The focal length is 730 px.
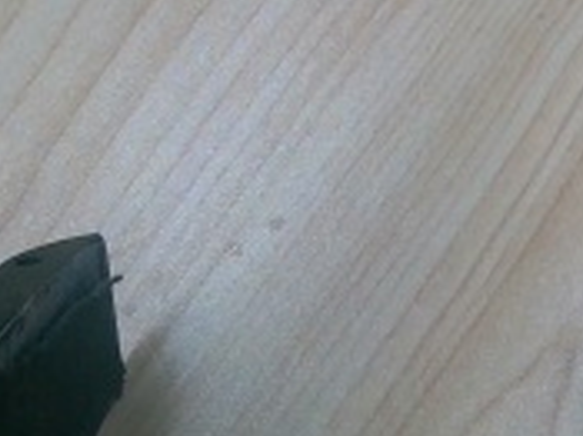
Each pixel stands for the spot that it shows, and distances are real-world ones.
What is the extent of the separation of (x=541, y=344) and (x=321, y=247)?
36 mm

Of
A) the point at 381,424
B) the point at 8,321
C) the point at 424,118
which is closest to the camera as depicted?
the point at 8,321

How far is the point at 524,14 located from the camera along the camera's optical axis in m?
0.131

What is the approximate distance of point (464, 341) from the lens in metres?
0.102

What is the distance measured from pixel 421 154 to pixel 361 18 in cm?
3.1

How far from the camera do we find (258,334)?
0.105 metres

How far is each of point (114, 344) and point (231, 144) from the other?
0.039 metres

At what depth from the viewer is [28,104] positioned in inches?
5.08

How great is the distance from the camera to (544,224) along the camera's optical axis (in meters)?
0.110

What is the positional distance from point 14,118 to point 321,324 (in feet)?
0.210

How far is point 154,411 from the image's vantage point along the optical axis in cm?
10.1

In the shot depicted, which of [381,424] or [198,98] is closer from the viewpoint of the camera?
[381,424]

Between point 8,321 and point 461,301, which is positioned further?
point 461,301

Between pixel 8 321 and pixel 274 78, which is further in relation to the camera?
pixel 274 78

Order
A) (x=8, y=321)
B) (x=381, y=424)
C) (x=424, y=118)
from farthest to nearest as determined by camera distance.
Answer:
(x=424, y=118) → (x=381, y=424) → (x=8, y=321)

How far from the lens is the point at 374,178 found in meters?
0.117

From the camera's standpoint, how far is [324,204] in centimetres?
11.5

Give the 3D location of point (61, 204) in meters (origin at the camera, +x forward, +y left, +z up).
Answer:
(0.119, 0.036, 0.002)

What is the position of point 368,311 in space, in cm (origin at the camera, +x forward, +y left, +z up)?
(10.6, -1.1, -1.4)

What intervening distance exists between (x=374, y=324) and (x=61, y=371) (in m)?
0.045

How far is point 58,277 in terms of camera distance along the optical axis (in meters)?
0.080

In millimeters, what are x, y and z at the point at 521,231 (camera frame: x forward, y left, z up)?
(110, -36, -2)

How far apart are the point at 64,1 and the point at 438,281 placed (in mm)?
86
